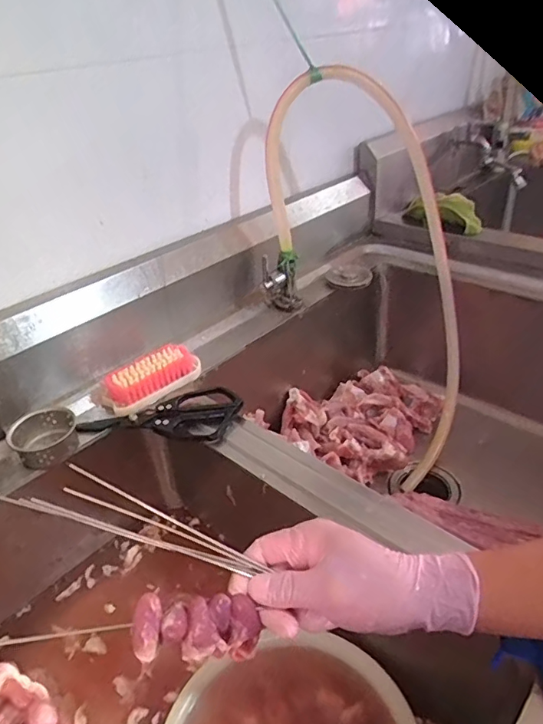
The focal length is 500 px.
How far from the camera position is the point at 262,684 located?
549 millimetres

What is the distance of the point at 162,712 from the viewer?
0.524 meters

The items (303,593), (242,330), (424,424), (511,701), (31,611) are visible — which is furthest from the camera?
(424,424)

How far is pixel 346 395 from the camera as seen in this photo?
998 millimetres

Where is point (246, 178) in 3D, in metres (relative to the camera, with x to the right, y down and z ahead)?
(-0.040, -0.293, 0.803)

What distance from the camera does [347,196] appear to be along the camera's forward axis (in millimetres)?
1001

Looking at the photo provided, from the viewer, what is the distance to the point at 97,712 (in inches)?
21.70

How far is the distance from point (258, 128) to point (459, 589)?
71.3 centimetres

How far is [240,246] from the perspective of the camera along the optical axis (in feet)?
2.758

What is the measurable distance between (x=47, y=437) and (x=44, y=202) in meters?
0.293

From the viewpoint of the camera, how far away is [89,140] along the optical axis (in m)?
0.649

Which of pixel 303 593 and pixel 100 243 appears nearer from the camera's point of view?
pixel 303 593

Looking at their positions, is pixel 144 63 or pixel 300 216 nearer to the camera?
pixel 144 63

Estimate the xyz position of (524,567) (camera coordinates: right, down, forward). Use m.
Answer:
(0.180, 0.146, 0.359)

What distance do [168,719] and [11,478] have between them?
1.006ft

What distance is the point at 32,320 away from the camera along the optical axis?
0.618m

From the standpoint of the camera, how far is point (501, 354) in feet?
3.277

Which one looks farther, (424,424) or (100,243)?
(424,424)

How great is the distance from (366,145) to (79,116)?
1.863ft

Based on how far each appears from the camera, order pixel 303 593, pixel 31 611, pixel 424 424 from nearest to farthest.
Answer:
pixel 303 593 < pixel 31 611 < pixel 424 424

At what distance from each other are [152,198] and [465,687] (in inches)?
28.14

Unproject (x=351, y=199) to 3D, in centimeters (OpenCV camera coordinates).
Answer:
(16.2, -33.0, 101.7)

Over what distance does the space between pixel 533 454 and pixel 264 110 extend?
0.760 metres
